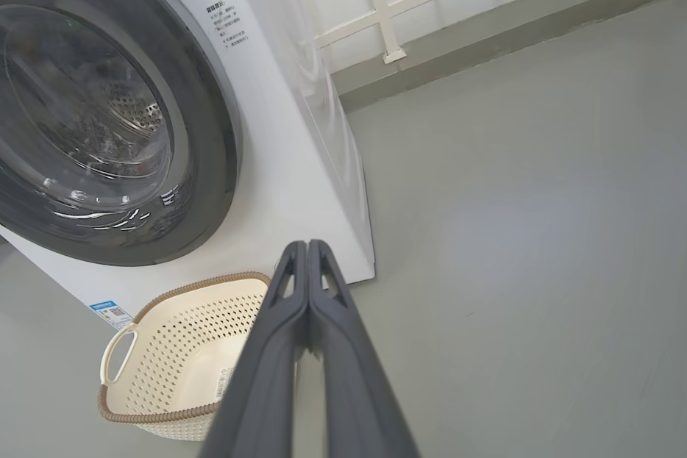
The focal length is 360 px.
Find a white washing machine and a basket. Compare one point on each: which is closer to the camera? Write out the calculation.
White washing machine: pixel (84, 67), depth: about 45.7 cm
Basket: pixel (189, 330), depth: about 66.2 cm
Depths: 45.7 < 66.2
Closer to the camera: white washing machine
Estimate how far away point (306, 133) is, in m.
0.46
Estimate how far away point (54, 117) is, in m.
0.51
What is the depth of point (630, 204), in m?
0.53
